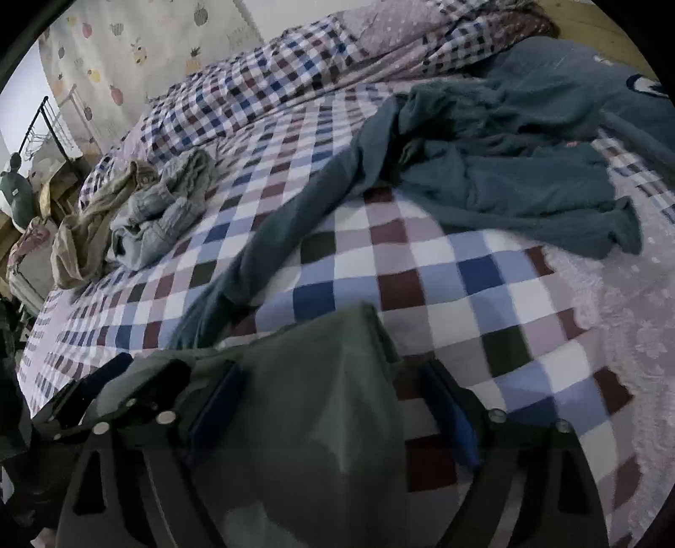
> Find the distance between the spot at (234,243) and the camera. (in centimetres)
I'd estimate 20.3 centimetres.
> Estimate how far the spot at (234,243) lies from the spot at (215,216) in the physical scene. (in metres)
0.070 metres
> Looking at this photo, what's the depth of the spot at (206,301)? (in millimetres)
Around 155 millimetres.
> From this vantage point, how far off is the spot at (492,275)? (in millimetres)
Roughly 128 millimetres.
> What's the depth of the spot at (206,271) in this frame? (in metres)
Roughly 0.192 metres.
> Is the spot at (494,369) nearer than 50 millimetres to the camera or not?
no
